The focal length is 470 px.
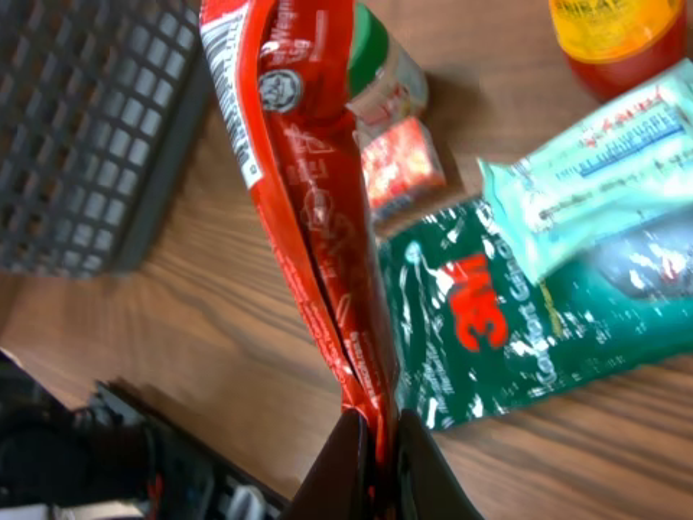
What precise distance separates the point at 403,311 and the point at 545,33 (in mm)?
215

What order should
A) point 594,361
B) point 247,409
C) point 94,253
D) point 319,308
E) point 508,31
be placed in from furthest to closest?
point 94,253 > point 247,409 > point 508,31 > point 594,361 > point 319,308

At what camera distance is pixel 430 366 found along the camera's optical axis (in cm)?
28.6

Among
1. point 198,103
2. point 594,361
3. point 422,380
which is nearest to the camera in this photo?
point 594,361

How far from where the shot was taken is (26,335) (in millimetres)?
739

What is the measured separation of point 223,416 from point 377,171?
0.824ft

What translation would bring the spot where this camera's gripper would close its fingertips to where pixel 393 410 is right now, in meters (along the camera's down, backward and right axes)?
(-0.008, 0.012, 0.001)

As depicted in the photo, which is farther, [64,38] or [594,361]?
[64,38]

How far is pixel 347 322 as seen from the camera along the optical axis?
0.08 metres

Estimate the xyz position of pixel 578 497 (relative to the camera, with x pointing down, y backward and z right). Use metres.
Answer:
(0.122, -0.230, 0.119)

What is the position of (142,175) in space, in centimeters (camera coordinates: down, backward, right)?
(-9.5, -54.6, -22.9)

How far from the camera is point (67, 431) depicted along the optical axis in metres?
0.36

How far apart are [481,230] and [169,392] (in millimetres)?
351

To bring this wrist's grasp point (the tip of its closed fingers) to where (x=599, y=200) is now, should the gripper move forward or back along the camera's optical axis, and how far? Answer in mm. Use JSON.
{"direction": "forward", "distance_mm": 127}

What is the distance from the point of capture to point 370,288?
3.22 inches

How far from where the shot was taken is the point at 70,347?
25.14 inches

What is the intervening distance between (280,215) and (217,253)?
1.393 feet

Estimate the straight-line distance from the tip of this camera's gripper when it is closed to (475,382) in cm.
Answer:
18.7

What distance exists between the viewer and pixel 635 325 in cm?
22.0

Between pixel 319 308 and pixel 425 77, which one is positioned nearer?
pixel 319 308

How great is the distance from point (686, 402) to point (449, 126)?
0.23 metres

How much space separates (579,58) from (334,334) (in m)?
0.24

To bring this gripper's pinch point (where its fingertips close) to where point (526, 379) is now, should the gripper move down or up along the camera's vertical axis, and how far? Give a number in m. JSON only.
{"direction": "down", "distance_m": 0.031}

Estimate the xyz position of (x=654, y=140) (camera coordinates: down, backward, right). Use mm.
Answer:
(-57, -213, 149)

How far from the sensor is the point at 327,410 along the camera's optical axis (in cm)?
34.6

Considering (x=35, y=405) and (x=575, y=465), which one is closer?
(x=575, y=465)

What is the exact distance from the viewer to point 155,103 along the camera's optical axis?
0.54m
